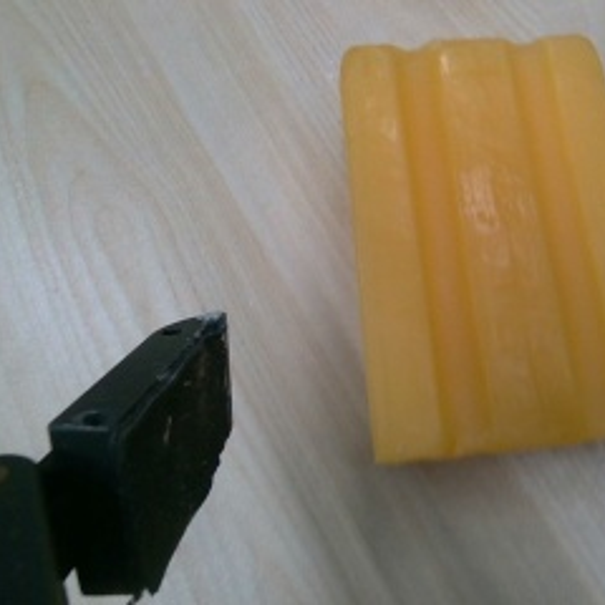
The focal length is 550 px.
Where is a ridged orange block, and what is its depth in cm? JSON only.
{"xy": [510, 291], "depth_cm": 12.9}
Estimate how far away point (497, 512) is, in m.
0.142
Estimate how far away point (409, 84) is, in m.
0.143
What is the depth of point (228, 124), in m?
0.172
